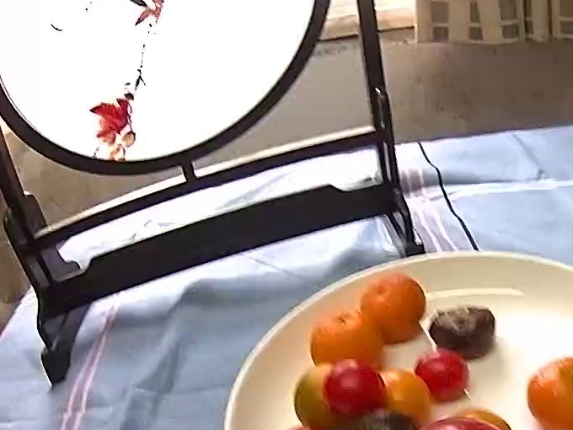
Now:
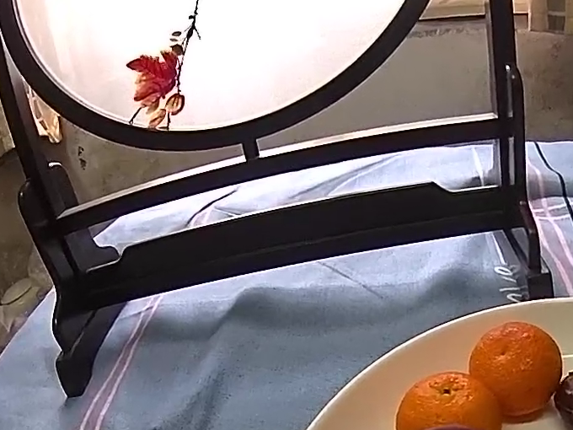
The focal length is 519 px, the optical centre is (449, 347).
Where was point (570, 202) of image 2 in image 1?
[445, 189]
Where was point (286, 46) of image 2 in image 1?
[211, 88]
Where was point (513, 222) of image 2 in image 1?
[393, 208]
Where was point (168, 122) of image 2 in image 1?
[123, 154]
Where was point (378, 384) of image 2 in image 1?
[297, 326]
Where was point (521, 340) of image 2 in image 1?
[393, 284]
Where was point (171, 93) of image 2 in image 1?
[125, 130]
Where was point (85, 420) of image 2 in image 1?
[73, 393]
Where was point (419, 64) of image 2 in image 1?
[321, 80]
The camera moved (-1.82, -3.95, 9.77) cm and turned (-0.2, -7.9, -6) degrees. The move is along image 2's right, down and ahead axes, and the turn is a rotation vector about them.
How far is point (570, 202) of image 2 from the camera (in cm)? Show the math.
Match in image 1: (445, 189)
Lens distortion: too large to triangulate
Depth by eye ≈ 43.6 cm
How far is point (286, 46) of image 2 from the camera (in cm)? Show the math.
Match in image 1: (211, 88)
Lens distortion: too large to triangulate
Depth by eye ≈ 26.8 cm
